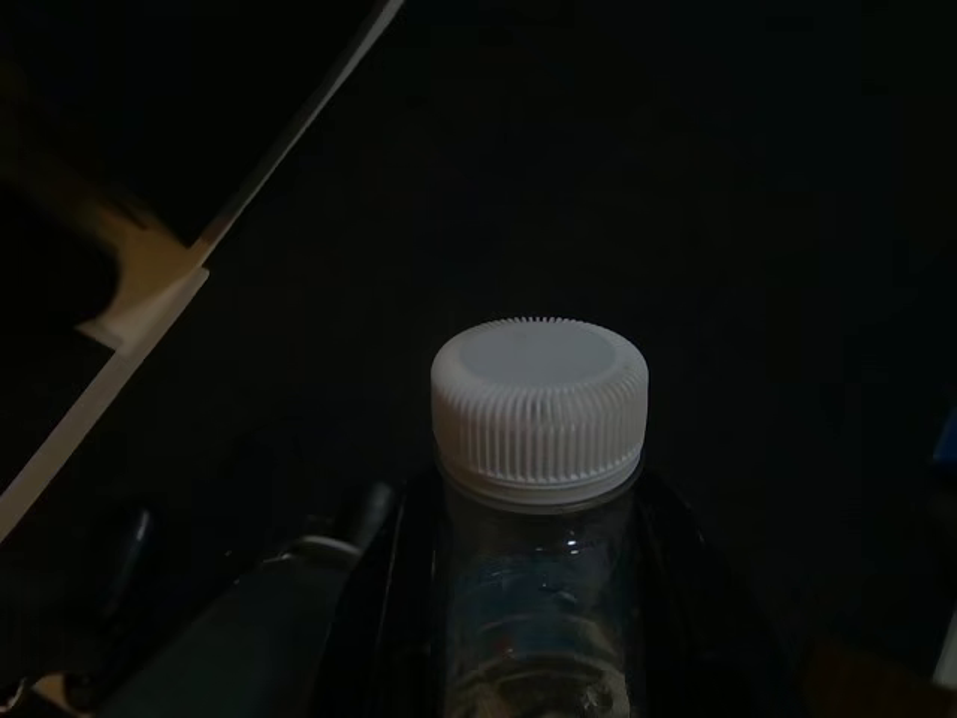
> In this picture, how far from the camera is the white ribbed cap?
roughly 7 cm
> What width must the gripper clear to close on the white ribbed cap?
roughly 3 cm
